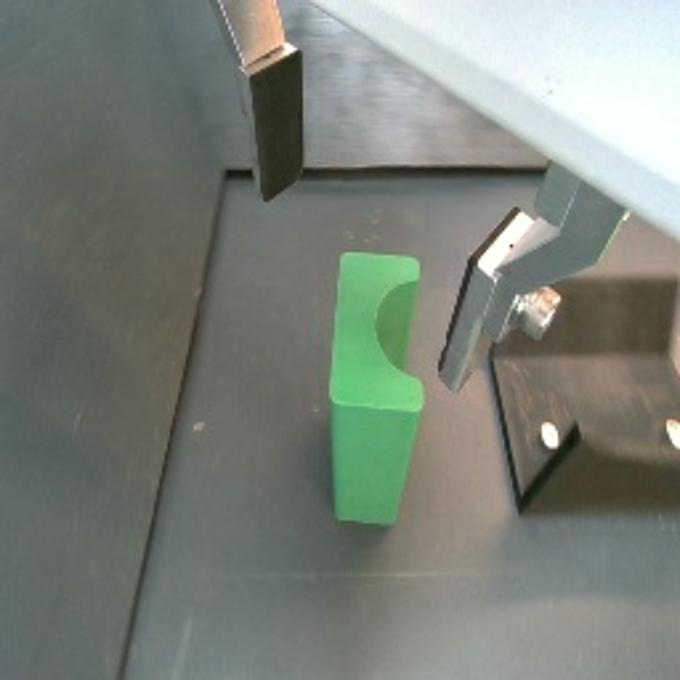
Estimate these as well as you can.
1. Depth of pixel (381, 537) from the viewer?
Somewhere near 23.3cm.
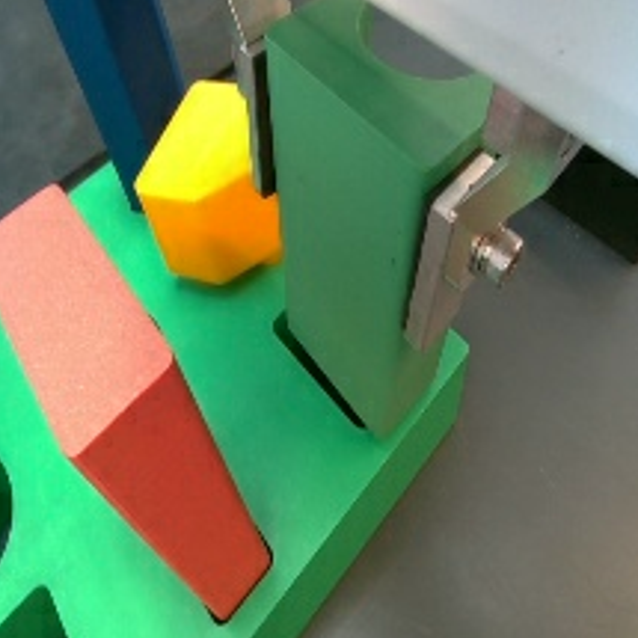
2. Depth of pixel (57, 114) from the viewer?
Somewhere near 36.5cm.
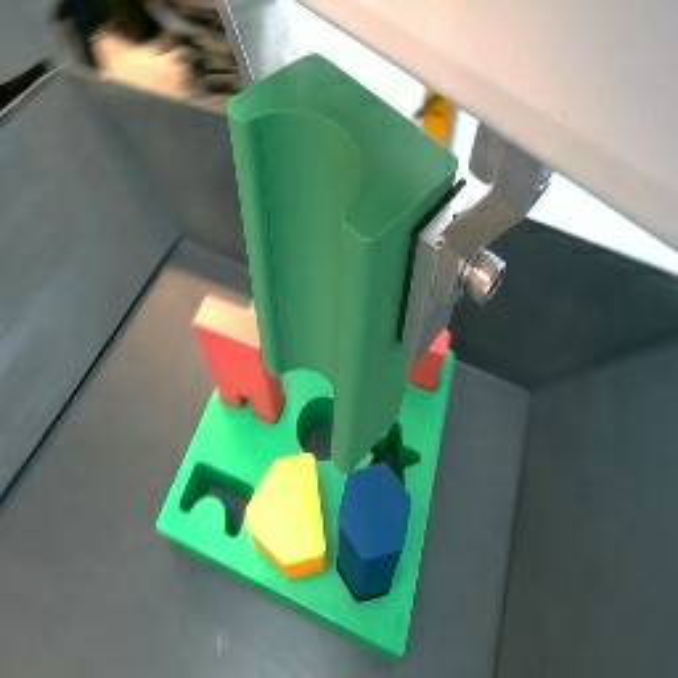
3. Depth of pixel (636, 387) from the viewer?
Somewhere near 38.7cm.
